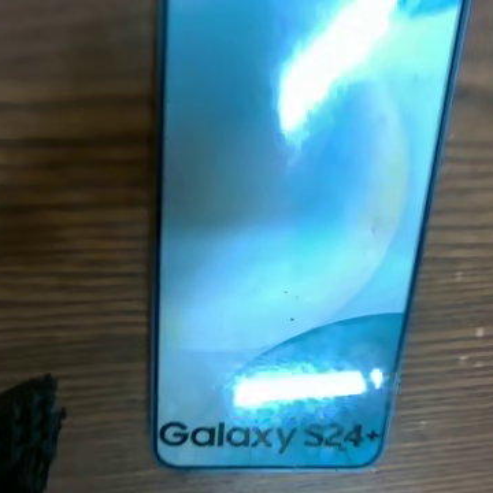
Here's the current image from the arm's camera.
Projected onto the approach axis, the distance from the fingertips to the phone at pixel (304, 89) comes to 2.0 in.
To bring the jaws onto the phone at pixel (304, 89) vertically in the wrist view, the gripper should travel 2.3 in up.
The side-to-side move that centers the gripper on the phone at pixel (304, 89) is 0.4 in to the right.
